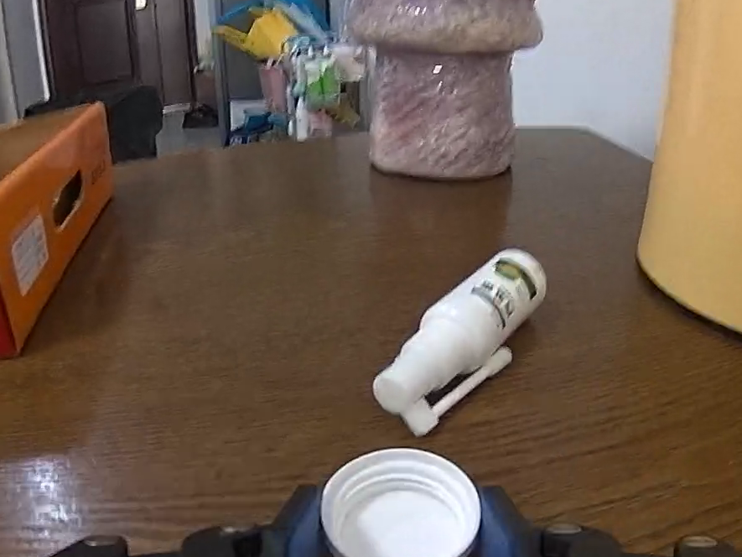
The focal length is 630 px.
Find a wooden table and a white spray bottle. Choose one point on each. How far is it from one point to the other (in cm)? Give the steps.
Wooden table: at (199, 285), depth ≈ 30.0 cm
White spray bottle: at (467, 331), depth ≈ 22.1 cm
Offset across the image ≈ 12.7 cm
Depth offset = 30.0 − 22.1 = 7.9 cm
Total distance = √(offset across the image² + depth offset²) = √(12.7² + 7.9²) = 15.0 cm
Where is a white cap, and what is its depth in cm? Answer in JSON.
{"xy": [402, 520], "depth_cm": 13.5}
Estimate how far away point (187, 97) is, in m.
4.057
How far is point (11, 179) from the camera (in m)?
0.236
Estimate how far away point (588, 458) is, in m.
0.199
